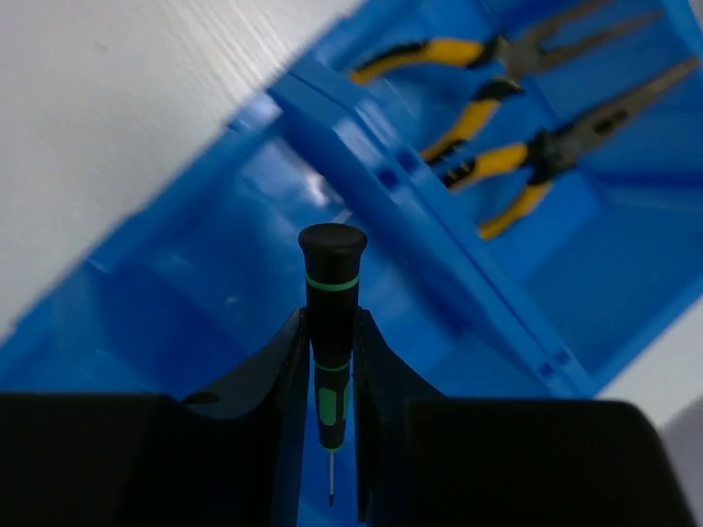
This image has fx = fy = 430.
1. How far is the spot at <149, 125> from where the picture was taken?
Approximately 257 millimetres.
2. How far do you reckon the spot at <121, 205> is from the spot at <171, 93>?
Approximately 75 millimetres.
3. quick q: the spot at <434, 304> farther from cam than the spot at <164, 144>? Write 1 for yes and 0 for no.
1
